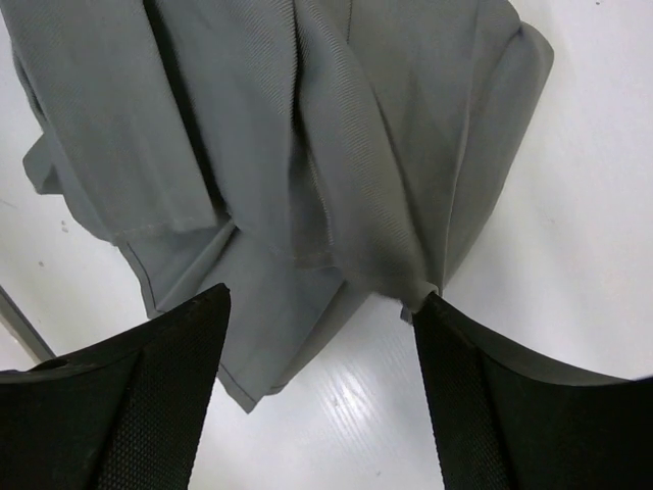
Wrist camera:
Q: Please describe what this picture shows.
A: A crumpled grey cloth item lies on a glossy white surface, with two black gripper fingers reaching in from the lower corners.
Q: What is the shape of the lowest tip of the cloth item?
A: A pointed corner
Q: Which sits further from the lens, the spot at pixel [78, 341] or the clothing seen at [307, 132]?
A: spot at pixel [78, 341]
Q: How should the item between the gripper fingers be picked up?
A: Pinch a raised fold firmly between the fingers and lift it slowly, as it is soft and will hang loosely.
